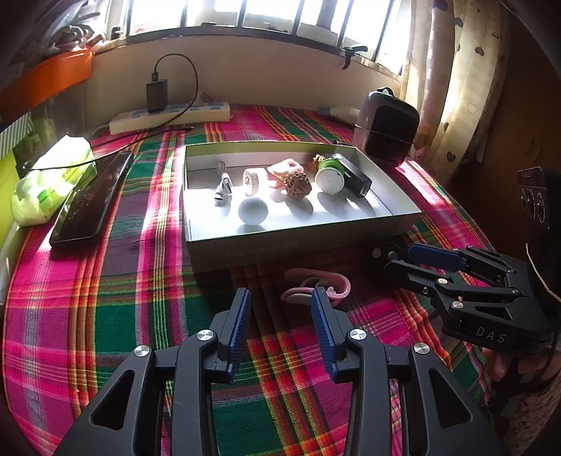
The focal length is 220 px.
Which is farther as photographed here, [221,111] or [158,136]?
[221,111]

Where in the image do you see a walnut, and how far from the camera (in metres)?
[298, 186], 0.215 metres

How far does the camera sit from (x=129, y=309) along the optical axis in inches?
4.77

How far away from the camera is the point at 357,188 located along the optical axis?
25.0 centimetres

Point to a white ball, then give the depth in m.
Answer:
[253, 210], 0.180 m

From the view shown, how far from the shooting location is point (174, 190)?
20.9cm

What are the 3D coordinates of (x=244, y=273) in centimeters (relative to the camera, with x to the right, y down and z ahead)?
(-2.7, 2.7, 16.0)

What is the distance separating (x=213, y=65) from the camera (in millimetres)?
373

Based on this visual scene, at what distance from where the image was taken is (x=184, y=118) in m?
0.34

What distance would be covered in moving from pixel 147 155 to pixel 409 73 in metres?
0.67

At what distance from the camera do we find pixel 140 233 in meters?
0.17

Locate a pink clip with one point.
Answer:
[343,286]

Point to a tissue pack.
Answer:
(53,179)

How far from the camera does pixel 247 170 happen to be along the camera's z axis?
0.21 m

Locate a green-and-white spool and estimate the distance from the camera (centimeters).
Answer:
(330,177), 23.5 centimeters

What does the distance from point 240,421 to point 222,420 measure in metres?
0.01

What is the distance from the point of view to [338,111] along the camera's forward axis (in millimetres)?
485

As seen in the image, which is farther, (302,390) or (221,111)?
(221,111)

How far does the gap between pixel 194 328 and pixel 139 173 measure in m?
0.21

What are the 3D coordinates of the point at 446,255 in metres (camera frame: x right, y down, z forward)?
(0.147, 0.015, 0.149)

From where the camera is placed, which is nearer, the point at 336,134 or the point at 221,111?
the point at 221,111

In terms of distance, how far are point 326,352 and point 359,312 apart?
0.289ft

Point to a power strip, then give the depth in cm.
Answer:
(167,115), 32.0 cm
